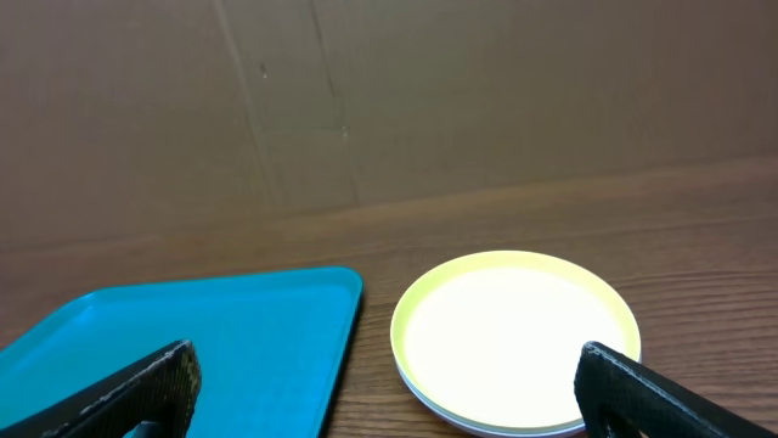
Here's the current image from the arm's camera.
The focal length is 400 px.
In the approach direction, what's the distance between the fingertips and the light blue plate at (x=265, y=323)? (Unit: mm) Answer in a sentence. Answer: Measured along the approach axis, the fingertips are short of the light blue plate by 262mm.
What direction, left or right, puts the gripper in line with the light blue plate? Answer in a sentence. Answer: With respect to the fingers, the light blue plate is located on the left.
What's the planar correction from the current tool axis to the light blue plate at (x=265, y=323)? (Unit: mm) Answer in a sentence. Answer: To center the light blue plate at (x=265, y=323) on the tool axis, the gripper moves 129mm to the left and 205mm down.
